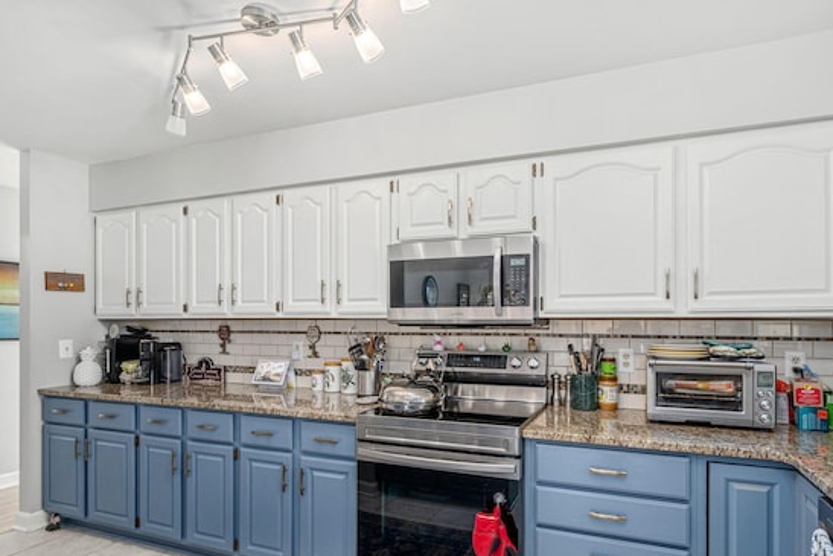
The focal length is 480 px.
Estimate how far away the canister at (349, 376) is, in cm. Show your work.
Endpoints: (348, 358), (349, 395)
Real size ≈ 22.0 cm
Size in the image = sqrt((349 - 348)^2 + (395 - 358)^2) = 37 px
Distance = focal length * real size / size in the image = 480 * 22.0 / 37 = 285.4 cm
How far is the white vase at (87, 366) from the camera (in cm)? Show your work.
Endpoints: (87, 345), (87, 387)
Real size ≈ 28.9 cm
Size in the image = 387 - 345 = 42 px
Distance = focal length * real size / size in the image = 480 * 28.9 / 42 = 330.3 cm
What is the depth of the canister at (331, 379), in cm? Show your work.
Endpoints: (332, 361), (332, 393)
Real size ≈ 19.7 cm
Size in the image = 393 - 361 = 32 px
Distance = focal length * real size / size in the image = 480 * 19.7 / 32 = 295.5 cm
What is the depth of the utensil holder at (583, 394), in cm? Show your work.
Endpoints: (584, 373), (584, 411)
Real size ≈ 18.9 cm
Size in the image = 411 - 373 = 38 px
Distance = focal length * real size / size in the image = 480 * 18.9 / 38 = 238.7 cm
